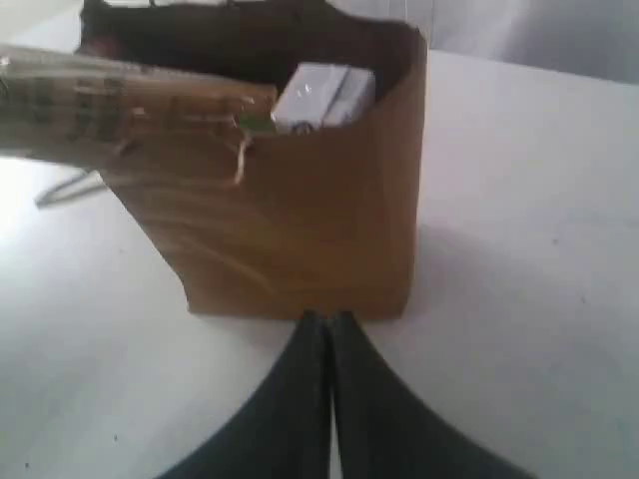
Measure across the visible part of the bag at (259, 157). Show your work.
Real size ≈ 17.1 cm
Edges: (128, 156), (420, 159)
Apparent size = sqrt((420 - 128)^2 + (159 - 156)^2) = 292 px
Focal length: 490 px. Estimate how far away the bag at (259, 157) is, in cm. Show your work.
Distance from the camera = focal length * real size / apparent size = 490 * 17.1 / 292 = 28.7 cm
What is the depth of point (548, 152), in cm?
57.8
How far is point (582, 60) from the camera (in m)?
0.741
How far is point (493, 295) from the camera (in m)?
0.451
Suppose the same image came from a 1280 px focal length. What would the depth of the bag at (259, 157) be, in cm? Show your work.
Distance from the camera = focal length * real size / apparent size = 1280 * 17.1 / 292 = 75.0 cm
